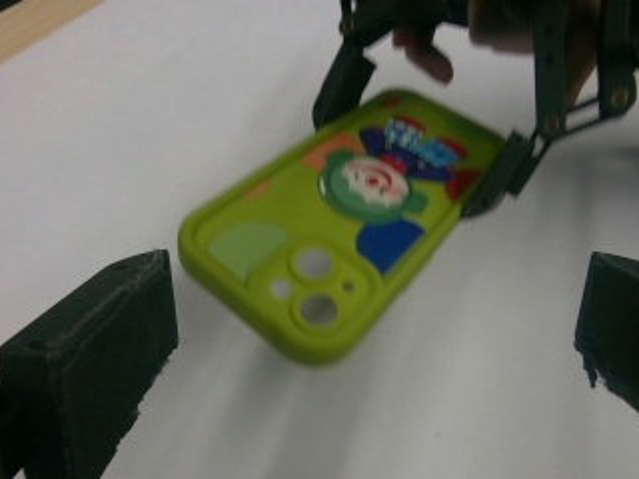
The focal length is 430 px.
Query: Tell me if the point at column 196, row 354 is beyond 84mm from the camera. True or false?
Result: True
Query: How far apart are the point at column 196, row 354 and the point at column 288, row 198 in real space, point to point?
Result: 93mm
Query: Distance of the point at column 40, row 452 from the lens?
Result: 60mm
